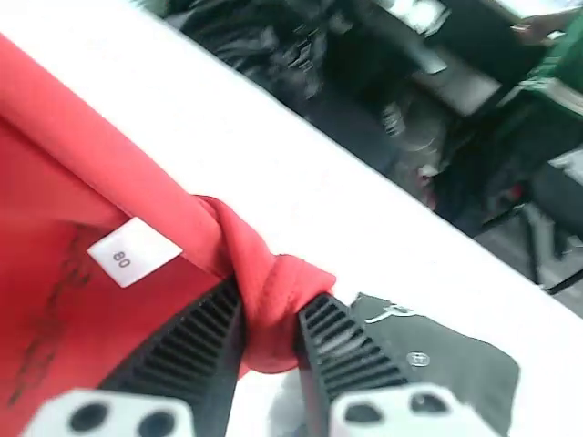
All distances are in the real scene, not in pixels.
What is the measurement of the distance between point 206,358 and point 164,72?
0.45 metres

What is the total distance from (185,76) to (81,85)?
0.11 metres

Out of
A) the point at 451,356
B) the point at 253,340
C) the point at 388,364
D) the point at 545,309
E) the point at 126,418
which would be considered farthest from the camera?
the point at 545,309

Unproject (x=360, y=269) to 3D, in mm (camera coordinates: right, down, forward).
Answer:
(64, 54, 439)

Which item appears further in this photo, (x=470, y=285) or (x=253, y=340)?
(x=470, y=285)

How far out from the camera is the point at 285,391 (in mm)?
346

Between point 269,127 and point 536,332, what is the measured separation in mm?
396

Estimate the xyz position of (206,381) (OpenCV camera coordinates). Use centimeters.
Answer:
(-2.0, 3.4, 8.5)

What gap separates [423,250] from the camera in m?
0.48

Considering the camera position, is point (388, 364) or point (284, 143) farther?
point (284, 143)

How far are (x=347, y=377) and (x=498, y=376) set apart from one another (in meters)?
0.41

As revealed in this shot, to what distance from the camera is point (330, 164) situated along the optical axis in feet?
1.65

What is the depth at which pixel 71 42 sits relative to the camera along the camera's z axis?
17.50 inches

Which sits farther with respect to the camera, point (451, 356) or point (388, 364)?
point (451, 356)

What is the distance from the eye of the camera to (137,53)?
0.47 metres

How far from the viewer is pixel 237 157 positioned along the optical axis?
453 mm

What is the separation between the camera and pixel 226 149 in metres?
0.45

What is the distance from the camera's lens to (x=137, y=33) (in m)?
0.49

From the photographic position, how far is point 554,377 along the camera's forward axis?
0.46 metres

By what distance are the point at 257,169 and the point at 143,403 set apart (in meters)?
0.39

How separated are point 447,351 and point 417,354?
3.7cm

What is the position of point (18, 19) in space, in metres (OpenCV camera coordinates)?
(-0.298, -0.211, 0.430)

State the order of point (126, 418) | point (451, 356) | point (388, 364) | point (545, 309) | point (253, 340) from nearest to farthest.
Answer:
point (126, 418) < point (388, 364) < point (253, 340) < point (451, 356) < point (545, 309)
